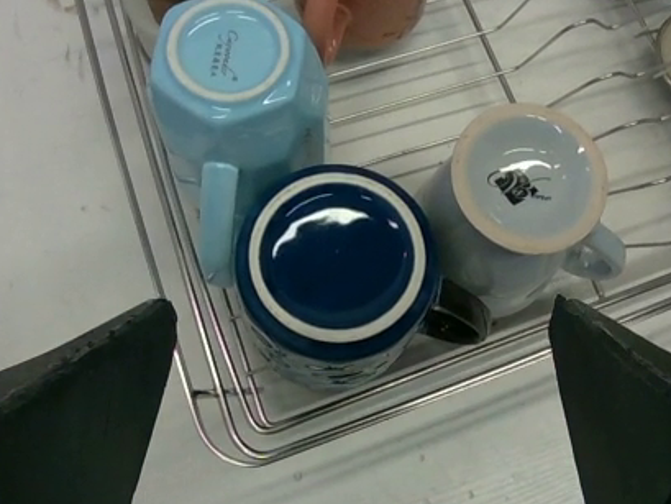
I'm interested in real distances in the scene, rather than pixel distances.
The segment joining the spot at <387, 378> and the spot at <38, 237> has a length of two hundred eight millimetres.
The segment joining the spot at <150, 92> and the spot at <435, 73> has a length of two hundred seven millimetres.
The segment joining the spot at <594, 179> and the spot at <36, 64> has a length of three hundred twenty-nine millimetres.
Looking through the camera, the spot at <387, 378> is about three hundred fifty millimetres away.
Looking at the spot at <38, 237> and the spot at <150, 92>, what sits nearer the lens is the spot at <150, 92>.
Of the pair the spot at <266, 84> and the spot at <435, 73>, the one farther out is the spot at <435, 73>.
